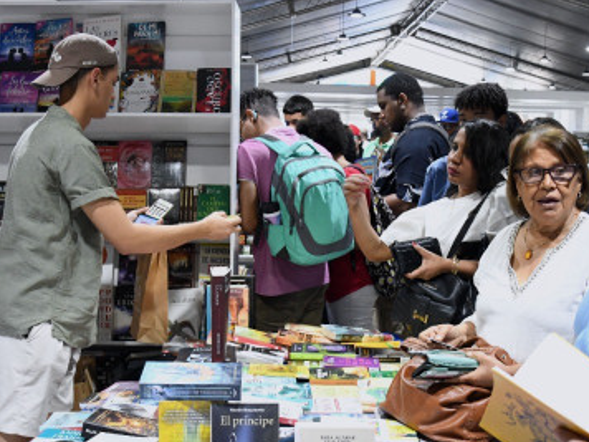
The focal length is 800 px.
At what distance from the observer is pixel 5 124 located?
4.02 metres

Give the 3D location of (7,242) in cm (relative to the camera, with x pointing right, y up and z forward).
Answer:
(-97, -8, 269)

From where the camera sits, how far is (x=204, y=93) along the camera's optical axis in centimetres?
396

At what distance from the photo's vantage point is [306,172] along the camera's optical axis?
11.2ft

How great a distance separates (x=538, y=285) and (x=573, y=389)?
4.20 feet

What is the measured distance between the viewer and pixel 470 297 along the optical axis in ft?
10.6

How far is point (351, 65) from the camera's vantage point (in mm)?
20989

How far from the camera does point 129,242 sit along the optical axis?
2696 mm

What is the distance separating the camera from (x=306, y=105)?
225 inches

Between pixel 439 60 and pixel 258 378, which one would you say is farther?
pixel 439 60

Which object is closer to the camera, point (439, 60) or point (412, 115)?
point (412, 115)

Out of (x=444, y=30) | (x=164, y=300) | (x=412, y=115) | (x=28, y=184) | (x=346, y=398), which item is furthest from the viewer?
(x=444, y=30)

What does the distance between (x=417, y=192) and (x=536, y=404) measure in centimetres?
345

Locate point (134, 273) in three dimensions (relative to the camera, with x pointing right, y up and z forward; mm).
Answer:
(-817, -275, 4072)

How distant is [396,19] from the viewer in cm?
1698

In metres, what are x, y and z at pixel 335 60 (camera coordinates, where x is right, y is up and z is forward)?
(0.97, 3.83, 19.95)

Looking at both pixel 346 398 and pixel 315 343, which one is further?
pixel 315 343

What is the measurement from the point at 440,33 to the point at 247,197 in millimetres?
14413

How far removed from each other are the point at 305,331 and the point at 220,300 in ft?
1.24

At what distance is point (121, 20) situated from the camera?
13.4ft

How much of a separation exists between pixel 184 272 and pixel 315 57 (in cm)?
1511

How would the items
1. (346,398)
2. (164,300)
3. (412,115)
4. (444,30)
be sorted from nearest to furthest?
(346,398) → (164,300) → (412,115) → (444,30)

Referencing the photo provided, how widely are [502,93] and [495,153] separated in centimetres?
83
